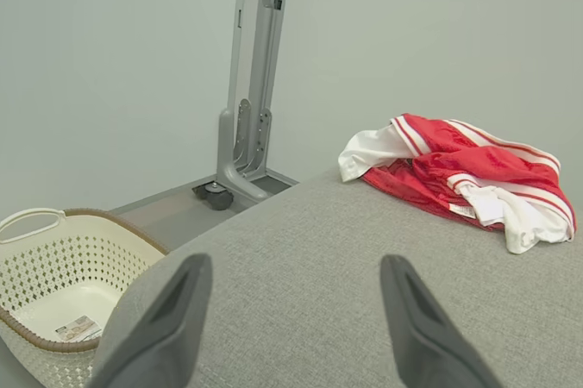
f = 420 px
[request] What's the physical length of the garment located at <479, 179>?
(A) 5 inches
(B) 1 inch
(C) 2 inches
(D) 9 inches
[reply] (D)
